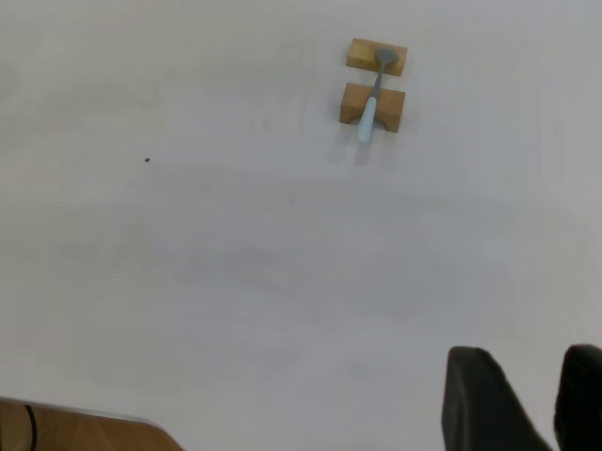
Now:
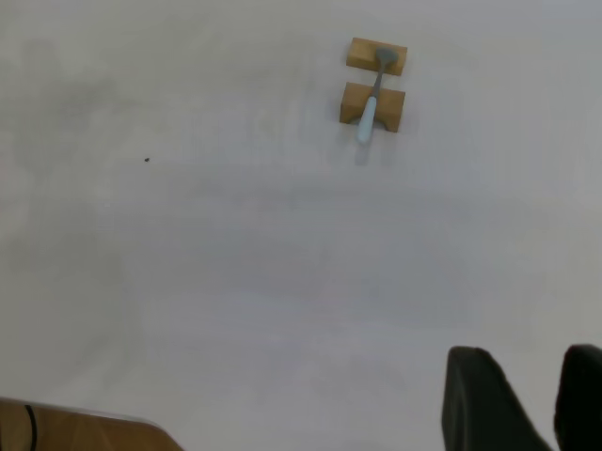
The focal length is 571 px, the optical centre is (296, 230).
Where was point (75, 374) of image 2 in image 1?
[75, 374]
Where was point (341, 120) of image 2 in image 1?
[341, 121]
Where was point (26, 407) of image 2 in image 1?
[26, 407]
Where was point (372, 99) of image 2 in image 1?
[372, 99]
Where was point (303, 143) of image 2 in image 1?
[303, 143]
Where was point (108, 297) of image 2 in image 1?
[108, 297]
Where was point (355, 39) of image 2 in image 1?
[355, 40]
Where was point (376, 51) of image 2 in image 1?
[376, 51]
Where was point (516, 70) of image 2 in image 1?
[516, 71]
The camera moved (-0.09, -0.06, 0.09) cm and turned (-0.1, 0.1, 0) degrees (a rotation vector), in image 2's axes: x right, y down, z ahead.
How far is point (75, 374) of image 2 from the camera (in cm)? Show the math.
Match in image 1: (75, 374)
Lens distortion: small
Without the rotation = (75, 374) rotated by (0.1, -0.1, 0) degrees = (74, 373)
Parallax in x = 74 - 75 = -1 px, too small to triangulate
Depth: about 45.5 cm
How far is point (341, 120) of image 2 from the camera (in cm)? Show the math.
Match in image 1: (341, 121)
Lens distortion: small
Without the rotation = (341, 121) rotated by (0.1, -0.1, 0) degrees = (340, 120)
Parallax in x = 340 - 341 = -1 px, too small to triangulate
Depth: about 58.2 cm
